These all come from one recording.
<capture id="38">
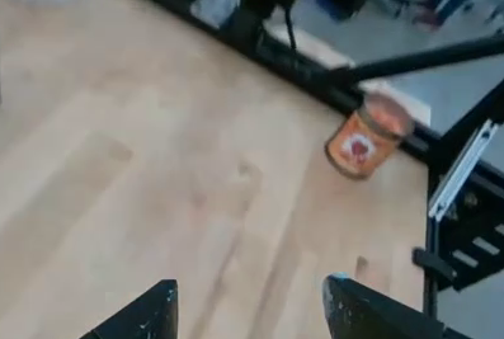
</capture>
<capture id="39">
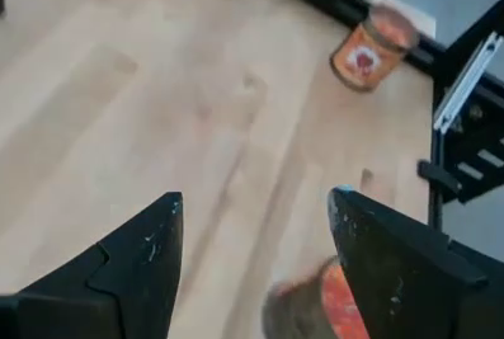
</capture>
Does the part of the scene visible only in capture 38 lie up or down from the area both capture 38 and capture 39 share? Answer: up
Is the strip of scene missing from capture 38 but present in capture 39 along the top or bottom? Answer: bottom
